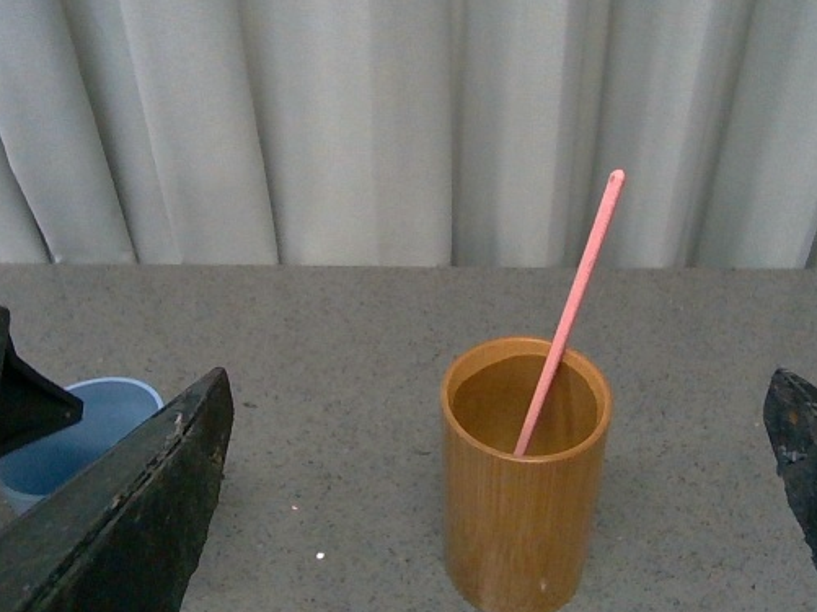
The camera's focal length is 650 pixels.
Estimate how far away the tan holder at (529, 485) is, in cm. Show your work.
True size ≈ 7.1 cm
Edges: (446, 478), (599, 478)
Size in the image = 599 − 446 = 153 px
Distance from the camera = focal length × true size / size in the image = 650 × 7.1 / 153 = 30.2 cm
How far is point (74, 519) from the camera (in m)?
0.068
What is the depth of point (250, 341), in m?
0.541
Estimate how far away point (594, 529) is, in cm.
39.1
